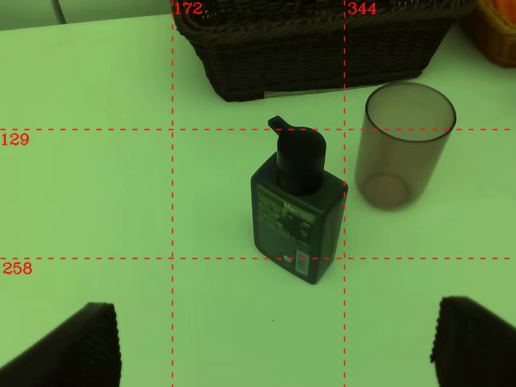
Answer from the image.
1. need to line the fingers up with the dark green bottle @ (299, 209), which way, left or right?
right
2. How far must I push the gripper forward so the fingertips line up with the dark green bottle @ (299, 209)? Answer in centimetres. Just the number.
19.5
